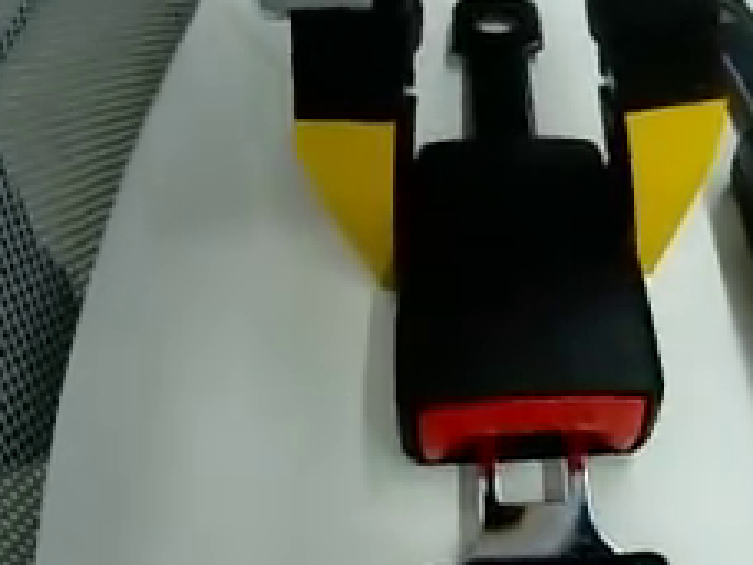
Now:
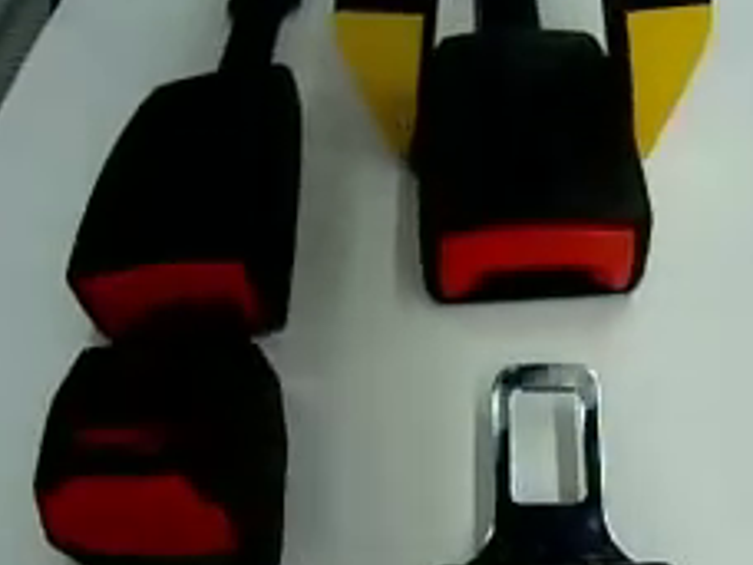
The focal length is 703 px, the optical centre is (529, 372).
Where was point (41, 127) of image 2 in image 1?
[218, 151]
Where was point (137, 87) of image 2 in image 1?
hidden
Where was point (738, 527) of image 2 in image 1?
out of view
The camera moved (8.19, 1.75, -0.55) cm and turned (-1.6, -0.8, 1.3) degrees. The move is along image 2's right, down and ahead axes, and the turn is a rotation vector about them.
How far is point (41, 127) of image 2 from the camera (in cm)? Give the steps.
In image 1: (218, 151)
Lens distortion: too large to triangulate
Depth ~ 19.6 cm
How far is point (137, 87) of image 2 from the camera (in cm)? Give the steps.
In image 1: hidden, so can't triangulate
Depth ~ 20.2 cm
